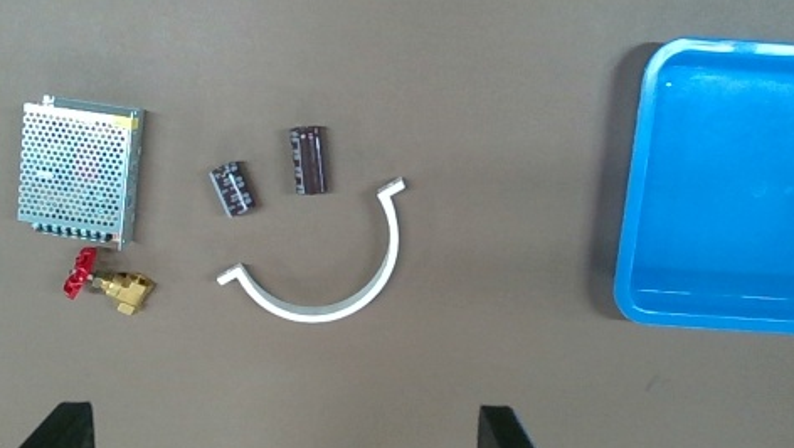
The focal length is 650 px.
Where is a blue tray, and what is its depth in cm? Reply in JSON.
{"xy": [742, 211], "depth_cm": 61.9}
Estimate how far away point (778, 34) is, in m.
0.592
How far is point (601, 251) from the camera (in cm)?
63.0
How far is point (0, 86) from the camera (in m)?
0.616
